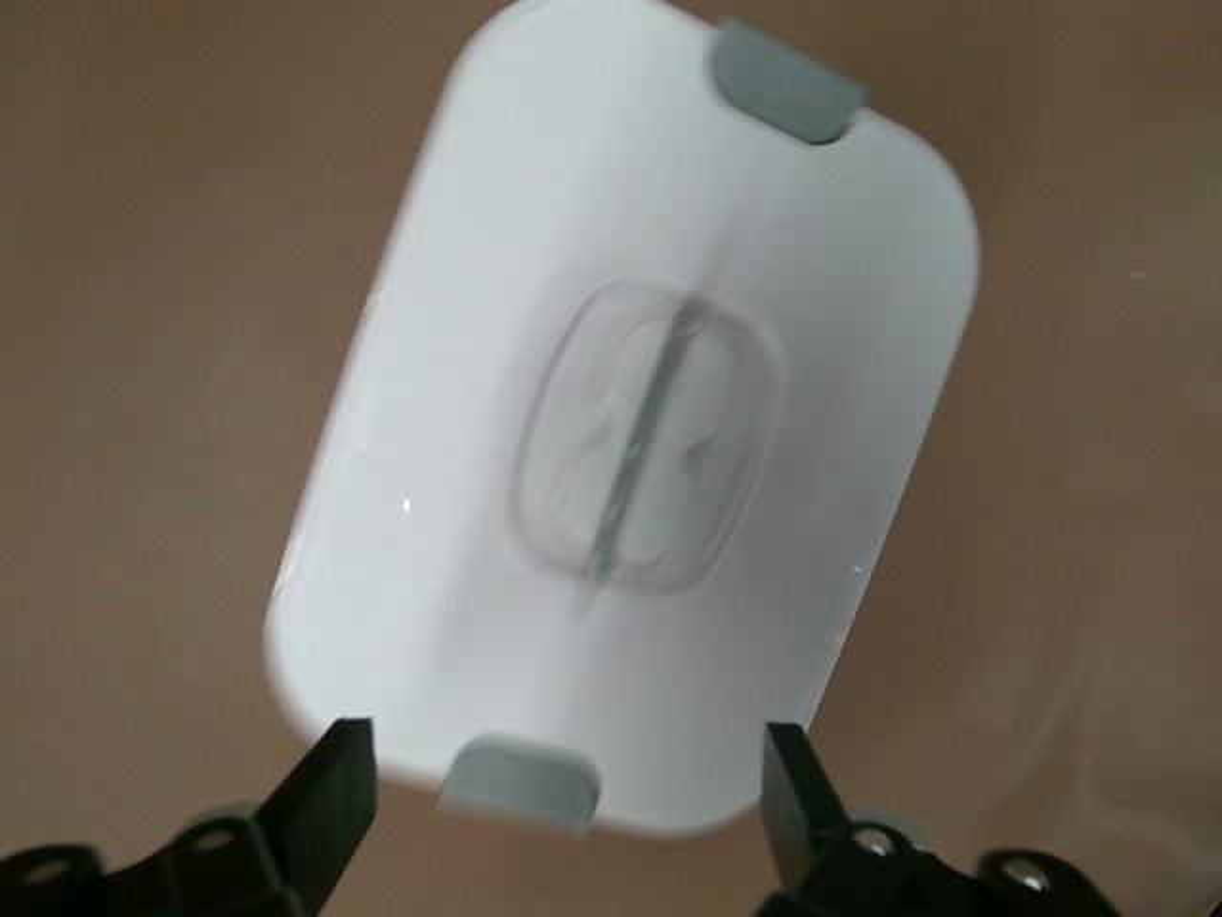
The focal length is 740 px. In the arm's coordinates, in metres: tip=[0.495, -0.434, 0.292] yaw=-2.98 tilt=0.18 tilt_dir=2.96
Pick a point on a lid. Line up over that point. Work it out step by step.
Lid: at (457, 480)
Where the gripper would land: (534, 568)
Gap right in the picture ≈ -0.029 m
Gap up in the picture ≈ 0.038 m
Picture right, in the arm's axes = (cos(yaw), sin(yaw)) = (cos(-2.98), sin(-2.98)) = (-0.987, -0.161)
Picture up, in the arm's axes = (-sin(yaw), cos(yaw)) = (0.161, -0.987)
Move = gap right × picture right + gap up × picture up = -0.029 × (-0.987, -0.161) + 0.038 × (0.161, -0.987) = (0.035, -0.033) m
Goal = tip + move = (0.495, -0.434) + (0.035, -0.033) = (0.530, -0.467) m
Length of the move = √(0.035² + (-0.033)²) = 0.048 m
Lined up already (within 0.02 m)? 0.048 ≥ 0.02, so no
